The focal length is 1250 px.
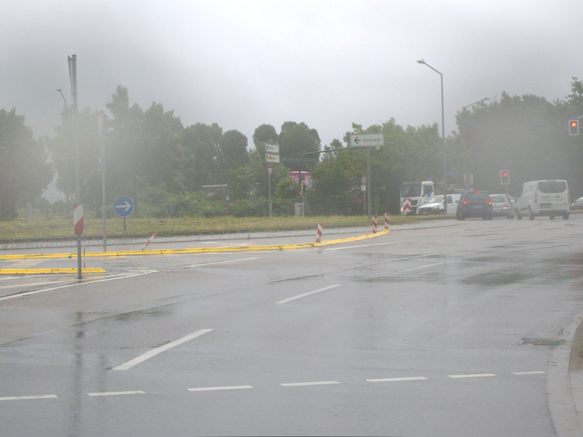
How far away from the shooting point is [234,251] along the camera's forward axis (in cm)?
2830

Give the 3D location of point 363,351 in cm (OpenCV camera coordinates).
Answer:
(265, 485, 4578)

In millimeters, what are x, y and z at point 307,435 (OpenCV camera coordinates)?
(102, 1352, 7817)

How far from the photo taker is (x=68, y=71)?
67.5ft

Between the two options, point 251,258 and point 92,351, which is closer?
point 92,351

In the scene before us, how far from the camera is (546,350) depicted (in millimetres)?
12075

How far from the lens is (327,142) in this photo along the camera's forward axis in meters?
45.6

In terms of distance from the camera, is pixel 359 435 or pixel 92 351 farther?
pixel 92 351

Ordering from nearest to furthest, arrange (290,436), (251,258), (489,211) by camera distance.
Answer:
(290,436) → (251,258) → (489,211)

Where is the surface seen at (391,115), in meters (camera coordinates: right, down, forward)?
(3.63, -3.74, 45.47)

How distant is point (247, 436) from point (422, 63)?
125 ft

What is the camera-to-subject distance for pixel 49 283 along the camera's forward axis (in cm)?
1989

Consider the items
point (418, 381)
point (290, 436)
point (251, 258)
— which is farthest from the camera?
point (251, 258)

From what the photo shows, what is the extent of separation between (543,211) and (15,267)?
147ft

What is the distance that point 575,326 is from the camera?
13.9 meters

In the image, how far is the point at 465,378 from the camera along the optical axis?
10178 millimetres

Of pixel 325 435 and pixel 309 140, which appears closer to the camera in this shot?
pixel 325 435

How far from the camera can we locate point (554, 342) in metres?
12.6

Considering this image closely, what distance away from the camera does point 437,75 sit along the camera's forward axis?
149 feet

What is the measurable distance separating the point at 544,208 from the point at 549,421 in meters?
55.3

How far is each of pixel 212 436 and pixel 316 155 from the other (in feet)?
126

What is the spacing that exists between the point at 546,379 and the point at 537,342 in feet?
7.77

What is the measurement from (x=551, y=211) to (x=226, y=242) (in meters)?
33.3
